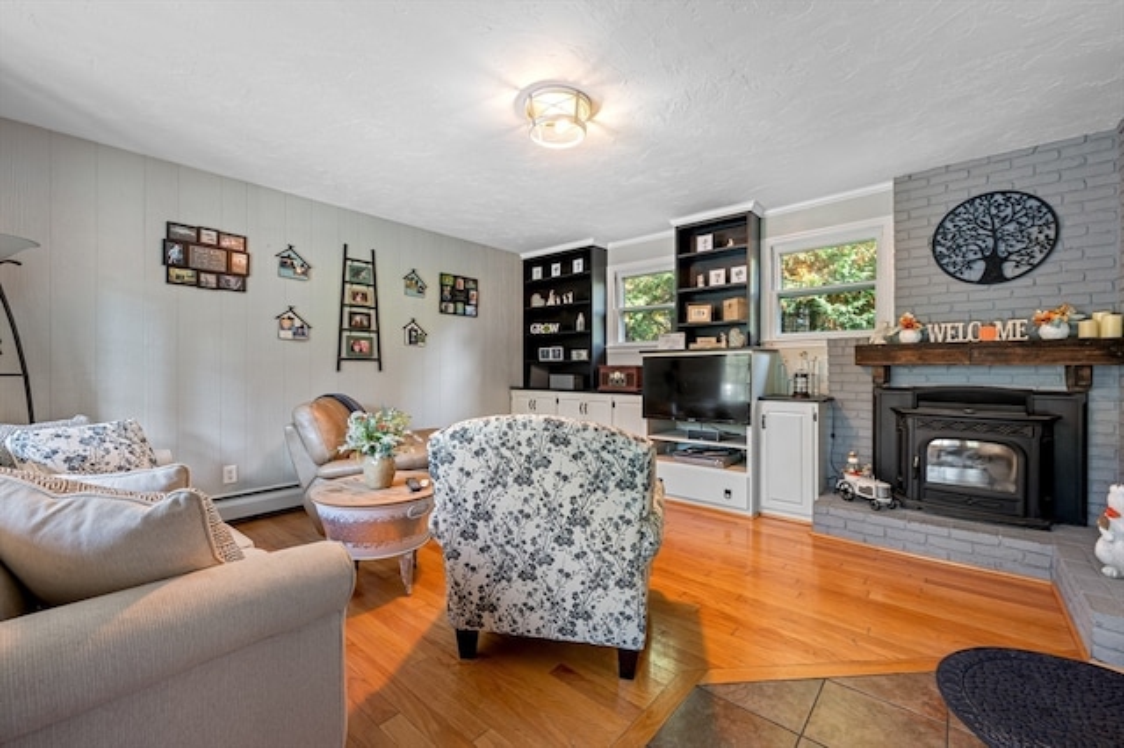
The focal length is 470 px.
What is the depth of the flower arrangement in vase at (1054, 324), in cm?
272.3
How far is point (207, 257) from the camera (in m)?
3.358
